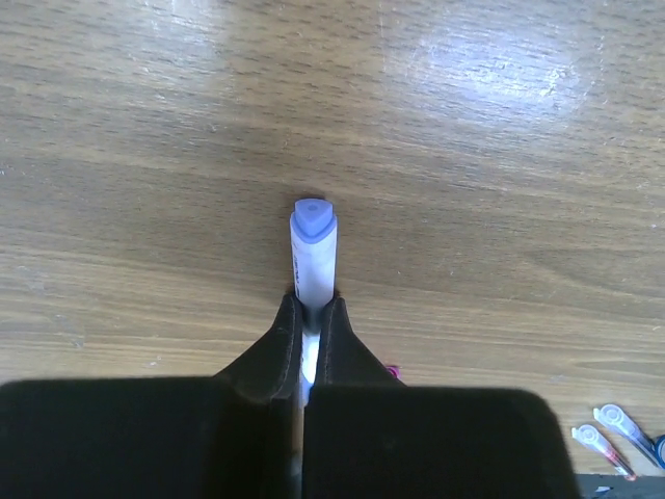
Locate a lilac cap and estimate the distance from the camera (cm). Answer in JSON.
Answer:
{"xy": [314, 216], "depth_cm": 11.1}

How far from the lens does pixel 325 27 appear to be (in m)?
0.082

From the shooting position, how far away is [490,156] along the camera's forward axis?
10.6cm

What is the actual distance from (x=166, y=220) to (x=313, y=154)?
0.162ft

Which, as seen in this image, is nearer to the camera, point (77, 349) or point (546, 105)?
point (546, 105)

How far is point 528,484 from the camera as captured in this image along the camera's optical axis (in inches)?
1.12

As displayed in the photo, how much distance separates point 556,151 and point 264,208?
3.15 inches

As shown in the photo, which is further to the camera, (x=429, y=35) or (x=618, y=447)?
(x=618, y=447)

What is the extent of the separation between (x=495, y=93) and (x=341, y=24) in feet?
0.126

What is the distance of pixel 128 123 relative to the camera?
9.6cm

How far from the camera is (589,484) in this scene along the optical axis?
1.219 feet

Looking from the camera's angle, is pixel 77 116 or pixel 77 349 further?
pixel 77 349

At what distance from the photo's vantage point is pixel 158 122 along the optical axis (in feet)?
0.316

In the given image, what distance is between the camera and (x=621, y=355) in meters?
0.190

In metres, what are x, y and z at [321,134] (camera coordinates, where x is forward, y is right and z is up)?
(0.100, -0.003, 0.029)

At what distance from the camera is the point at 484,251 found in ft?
0.437

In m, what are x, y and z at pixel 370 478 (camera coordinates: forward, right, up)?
(0.029, 0.003, -0.016)

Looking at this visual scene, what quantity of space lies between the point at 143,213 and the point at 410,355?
125 mm
